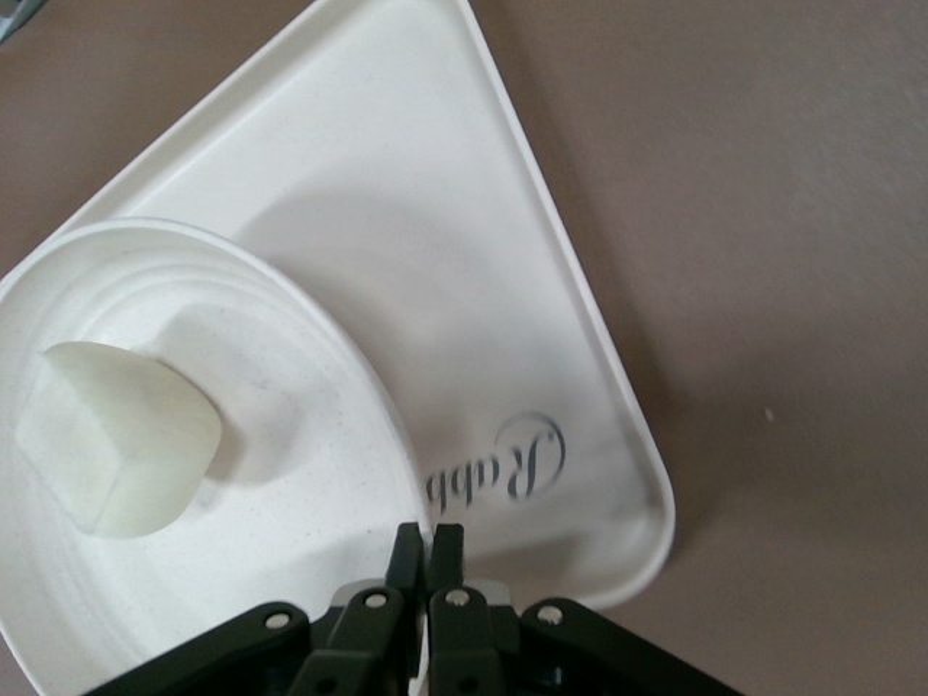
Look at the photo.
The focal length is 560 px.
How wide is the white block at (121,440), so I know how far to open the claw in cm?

Roughly 5.6 centimetres.

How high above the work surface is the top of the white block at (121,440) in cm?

Roughly 8.8 centimetres.

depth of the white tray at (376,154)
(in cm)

Roughly 20.8 centimetres.

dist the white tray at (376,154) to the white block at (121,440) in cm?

Roughly 12.8 centimetres.

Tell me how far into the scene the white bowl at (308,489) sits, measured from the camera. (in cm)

Roughly 18.2 centimetres.

